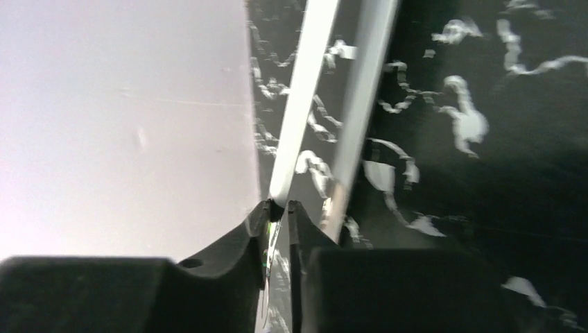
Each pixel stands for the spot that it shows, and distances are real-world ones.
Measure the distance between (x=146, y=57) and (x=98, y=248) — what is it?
8.64 inches

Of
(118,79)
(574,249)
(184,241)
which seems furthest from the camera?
(184,241)

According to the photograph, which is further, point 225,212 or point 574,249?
point 225,212

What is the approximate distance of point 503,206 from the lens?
81 mm

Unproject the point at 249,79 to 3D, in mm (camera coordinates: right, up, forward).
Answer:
(-43, 87, 291)

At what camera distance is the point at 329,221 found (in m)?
0.18

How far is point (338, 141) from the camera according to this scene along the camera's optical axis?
0.16 m

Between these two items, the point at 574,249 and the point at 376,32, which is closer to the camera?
the point at 574,249

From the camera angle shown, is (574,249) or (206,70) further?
(206,70)

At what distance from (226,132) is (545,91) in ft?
0.92

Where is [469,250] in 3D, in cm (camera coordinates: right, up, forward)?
(5.5, -2.5, 9.4)

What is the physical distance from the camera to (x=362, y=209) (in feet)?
0.49

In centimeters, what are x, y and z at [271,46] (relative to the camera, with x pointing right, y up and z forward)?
(-1.7, 9.0, 22.0)

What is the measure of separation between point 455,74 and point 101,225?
0.36 m

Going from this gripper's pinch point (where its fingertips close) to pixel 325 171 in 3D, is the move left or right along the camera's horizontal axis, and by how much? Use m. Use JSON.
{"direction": "right", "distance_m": 0.026}

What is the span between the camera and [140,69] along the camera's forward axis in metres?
0.27

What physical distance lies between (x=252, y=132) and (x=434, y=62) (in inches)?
9.44

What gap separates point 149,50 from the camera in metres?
0.26

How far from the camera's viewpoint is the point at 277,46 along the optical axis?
208 millimetres

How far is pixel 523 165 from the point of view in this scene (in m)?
0.07

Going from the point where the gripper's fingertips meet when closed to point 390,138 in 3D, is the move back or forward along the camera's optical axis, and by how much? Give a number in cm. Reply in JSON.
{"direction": "back", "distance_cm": 3.0}

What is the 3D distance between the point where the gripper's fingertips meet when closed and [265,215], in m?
0.03

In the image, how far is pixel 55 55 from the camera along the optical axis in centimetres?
24.0

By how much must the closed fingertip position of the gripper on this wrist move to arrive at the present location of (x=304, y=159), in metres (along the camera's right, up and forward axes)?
(0.015, 0.025, 0.054)

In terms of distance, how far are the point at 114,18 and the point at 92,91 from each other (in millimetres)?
66

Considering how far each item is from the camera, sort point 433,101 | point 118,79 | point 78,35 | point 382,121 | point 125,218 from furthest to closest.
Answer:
1. point 125,218
2. point 118,79
3. point 78,35
4. point 382,121
5. point 433,101

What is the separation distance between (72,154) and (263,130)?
0.593ft
